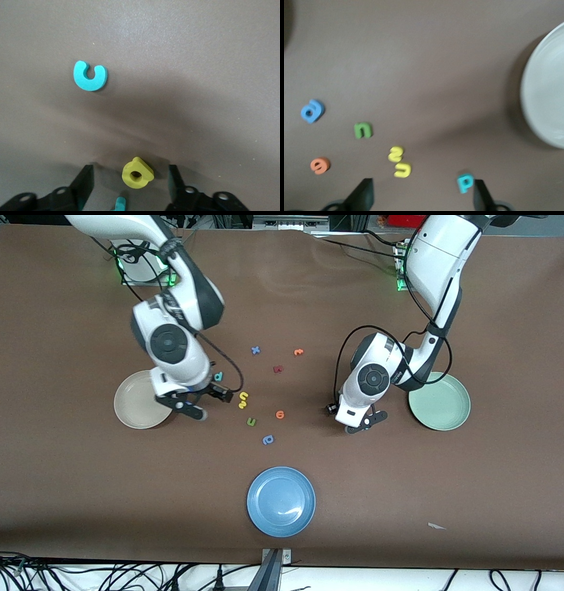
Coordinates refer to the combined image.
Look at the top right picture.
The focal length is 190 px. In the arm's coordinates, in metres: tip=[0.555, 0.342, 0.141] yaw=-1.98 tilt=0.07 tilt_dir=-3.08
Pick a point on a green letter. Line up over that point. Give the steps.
Green letter: pixel (363, 130)
Spot straight below the gripper: (427, 137)
Gap right in the image ≈ -0.101 m
Gap up in the image ≈ 0.015 m
Image right, in the arm's axes = (cos(yaw), sin(yaw)) = (cos(-1.98), sin(-1.98)) = (-0.398, -0.917)
Image up, in the arm's axes = (-sin(yaw), cos(yaw)) = (0.917, -0.398)
Move = gap right * image right + gap up * image up = -0.101 * (-0.398, -0.917) + 0.015 * (0.917, -0.398) = (0.054, 0.087) m
Goal = tip + move = (0.555, 0.342) + (0.054, 0.087) = (0.609, 0.429) m
Distance to move = sqrt(0.054^2 + 0.087^2) = 0.102 m
Lined up already (within 0.02 m)? 0.102 >= 0.02, so no
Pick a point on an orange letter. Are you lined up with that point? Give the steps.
Orange letter: pixel (320, 165)
Spot straight below the gripper: (427, 137)
Gap right in the image ≈ -0.173 m
Gap up in the image ≈ -0.041 m
Image right, in the arm's axes = (cos(yaw), sin(yaw)) = (cos(-1.98), sin(-1.98)) = (-0.398, -0.917)
Image up, in the arm's axes = (-sin(yaw), cos(yaw)) = (0.917, -0.398)
Move = gap right * image right + gap up * image up = -0.173 * (-0.398, -0.917) + (-0.041) * (0.917, -0.398) = (0.031, 0.175) m
Goal = tip + move = (0.555, 0.342) + (0.031, 0.175) = (0.586, 0.517) m
Distance to move = sqrt(0.031^2 + 0.175^2) = 0.178 m
Lined up (within 0.02 m)? 0.178 >= 0.02, so no
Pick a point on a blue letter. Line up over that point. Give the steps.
Blue letter: pixel (312, 111)
Spot straight below the gripper: (427, 137)
Gap right in the image ≈ -0.172 m
Gap up in the image ≈ 0.048 m
Image right, in the arm's axes = (cos(yaw), sin(yaw)) = (cos(-1.98), sin(-1.98)) = (-0.398, -0.917)
Image up, in the arm's axes = (-sin(yaw), cos(yaw)) = (0.917, -0.398)
Move = gap right * image right + gap up * image up = -0.172 * (-0.398, -0.917) + 0.048 * (0.917, -0.398) = (0.112, 0.139) m
Goal = tip + move = (0.555, 0.342) + (0.112, 0.139) = (0.667, 0.481) m
Distance to move = sqrt(0.112^2 + 0.139^2) = 0.179 m
Lined up already (within 0.02 m)? 0.179 >= 0.02, so no
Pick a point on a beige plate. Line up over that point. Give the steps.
Beige plate: pixel (559, 97)
Spot straight below the gripper: (427, 137)
Gap right in the image ≈ 0.214 m
Gap up in the image ≈ 0.064 m
Image right, in the arm's axes = (cos(yaw), sin(yaw)) = (cos(-1.98), sin(-1.98)) = (-0.398, -0.917)
Image up, in the arm's axes = (-sin(yaw), cos(yaw)) = (0.917, -0.398)
Move = gap right * image right + gap up * image up = 0.214 * (-0.398, -0.917) + 0.064 * (0.917, -0.398) = (-0.026, -0.222) m
Goal = tip + move = (0.555, 0.342) + (-0.026, -0.222) = (0.529, 0.120) m
Distance to move = sqrt((-0.026)^2 + (-0.222)^2) = 0.224 m
Lined up already (within 0.02 m)? 0.224 >= 0.02, so no
